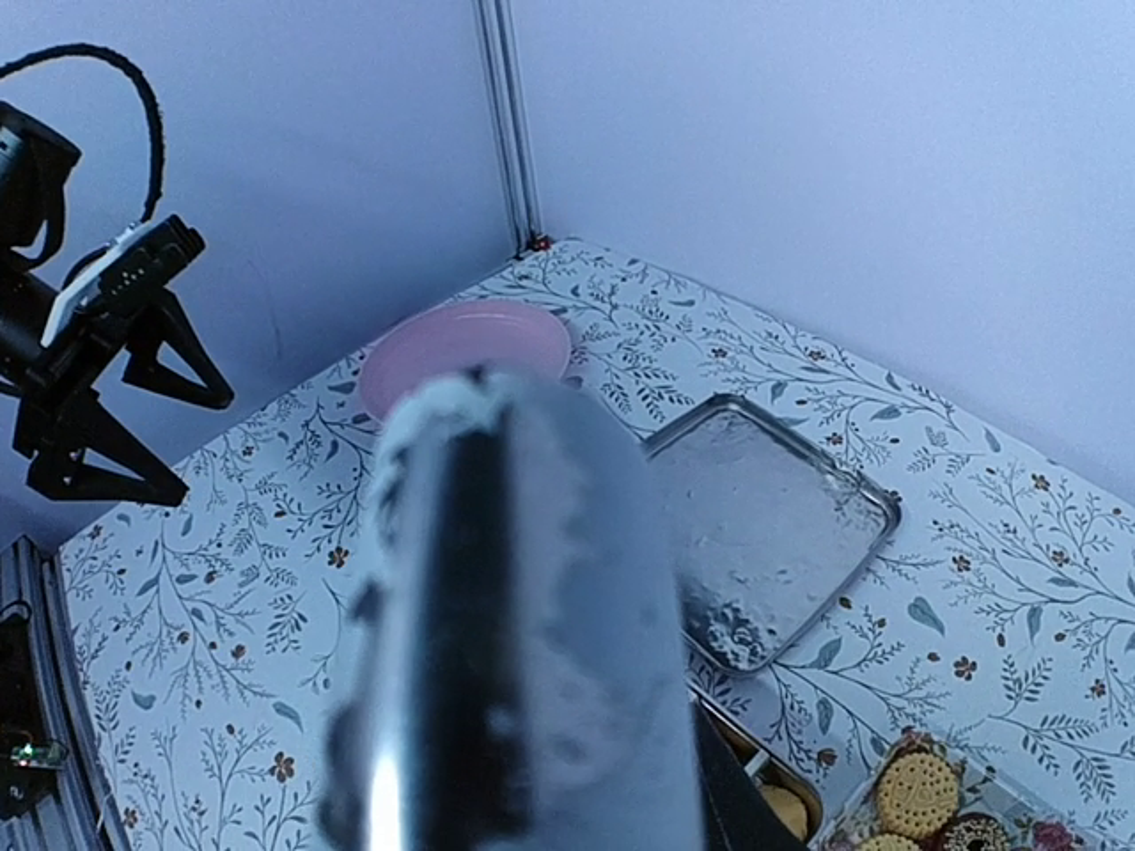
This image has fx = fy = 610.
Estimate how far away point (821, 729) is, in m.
0.291
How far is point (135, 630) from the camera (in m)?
0.376
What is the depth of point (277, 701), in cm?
33.4
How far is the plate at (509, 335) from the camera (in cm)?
57.8
